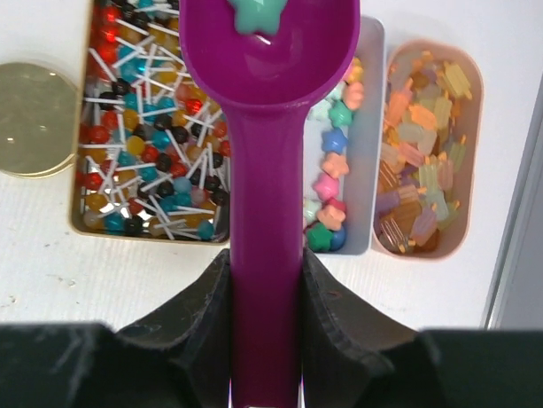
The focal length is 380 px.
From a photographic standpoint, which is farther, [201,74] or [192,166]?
[192,166]

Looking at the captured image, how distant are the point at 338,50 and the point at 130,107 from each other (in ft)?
0.701

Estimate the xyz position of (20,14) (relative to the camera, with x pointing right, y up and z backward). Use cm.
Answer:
(-18.7, 14.1, -28.4)

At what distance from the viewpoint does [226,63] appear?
4.80 inches

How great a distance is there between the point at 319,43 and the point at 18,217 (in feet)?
0.888

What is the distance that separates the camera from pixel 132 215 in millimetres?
293

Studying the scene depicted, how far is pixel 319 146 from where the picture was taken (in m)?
0.341

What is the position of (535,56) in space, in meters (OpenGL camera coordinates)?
(0.281, 0.157, -0.406)

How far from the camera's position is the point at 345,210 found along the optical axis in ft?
1.070

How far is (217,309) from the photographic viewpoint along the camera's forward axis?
9.0 cm

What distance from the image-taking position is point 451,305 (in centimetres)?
38.6

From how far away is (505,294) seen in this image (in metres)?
0.426

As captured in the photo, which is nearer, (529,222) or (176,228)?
(176,228)

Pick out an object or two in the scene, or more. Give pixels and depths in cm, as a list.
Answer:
- purple plastic scoop [267, 110]: 11.1 cm

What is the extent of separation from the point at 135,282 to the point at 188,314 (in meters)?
0.246

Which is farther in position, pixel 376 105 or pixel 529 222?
pixel 529 222

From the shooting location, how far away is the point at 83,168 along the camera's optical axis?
0.280m

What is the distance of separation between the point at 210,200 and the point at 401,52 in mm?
204
